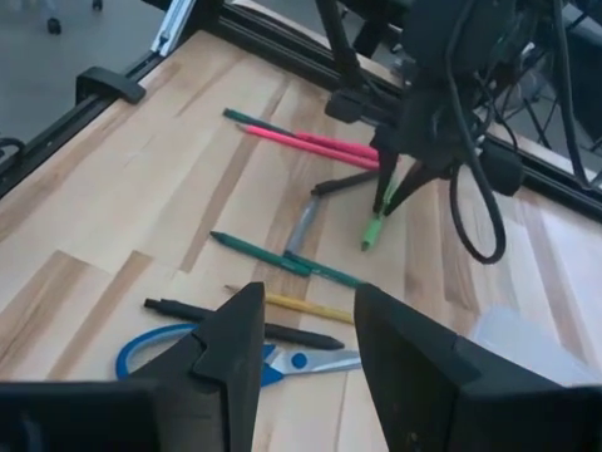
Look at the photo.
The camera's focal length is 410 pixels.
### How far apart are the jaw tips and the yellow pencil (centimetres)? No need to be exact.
21 centimeters

